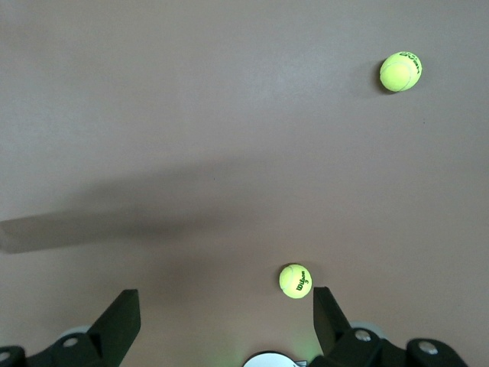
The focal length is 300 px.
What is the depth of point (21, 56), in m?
0.564
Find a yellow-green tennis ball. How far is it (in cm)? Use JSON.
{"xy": [401, 69], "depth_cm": 50.6}
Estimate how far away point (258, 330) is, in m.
0.701
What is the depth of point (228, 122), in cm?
58.9
